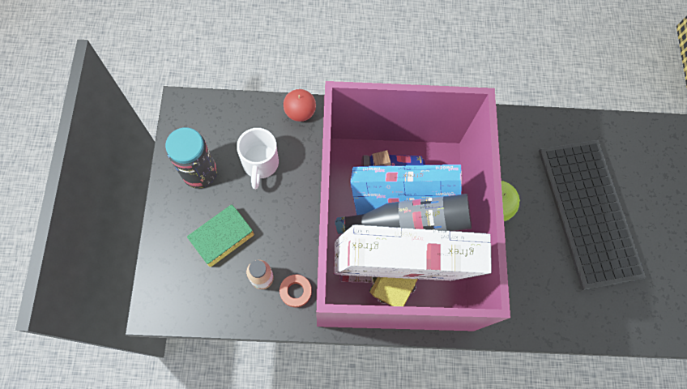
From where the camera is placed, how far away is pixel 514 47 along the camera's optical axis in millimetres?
2158

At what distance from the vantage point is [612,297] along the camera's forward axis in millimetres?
1136

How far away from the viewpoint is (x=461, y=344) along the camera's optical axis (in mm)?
1095

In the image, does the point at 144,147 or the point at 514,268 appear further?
the point at 144,147

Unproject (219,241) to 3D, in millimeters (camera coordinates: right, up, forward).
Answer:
(-236, -90, 1103)

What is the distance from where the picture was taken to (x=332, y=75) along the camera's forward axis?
2.09 meters

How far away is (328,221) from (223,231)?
0.21 metres

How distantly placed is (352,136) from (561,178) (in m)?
0.44

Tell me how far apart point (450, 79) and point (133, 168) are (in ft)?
3.93

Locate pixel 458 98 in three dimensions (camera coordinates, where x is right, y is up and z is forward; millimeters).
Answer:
(206, 172, 1036)

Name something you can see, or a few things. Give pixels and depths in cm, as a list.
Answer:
- keyboard (591, 215): 117.4 cm
- box (411, 254): 84.4 cm
- sponge (220, 235): 110.7 cm
- jar (191, 157): 103.2 cm

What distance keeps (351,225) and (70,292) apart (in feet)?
1.79

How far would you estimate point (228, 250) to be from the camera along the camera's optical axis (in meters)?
1.11

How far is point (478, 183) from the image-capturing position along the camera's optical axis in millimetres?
1062

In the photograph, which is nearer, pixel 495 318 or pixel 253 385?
pixel 495 318

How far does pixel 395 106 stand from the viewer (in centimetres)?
107.2

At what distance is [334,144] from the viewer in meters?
1.21

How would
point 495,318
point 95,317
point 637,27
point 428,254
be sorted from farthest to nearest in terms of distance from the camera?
point 637,27, point 95,317, point 495,318, point 428,254
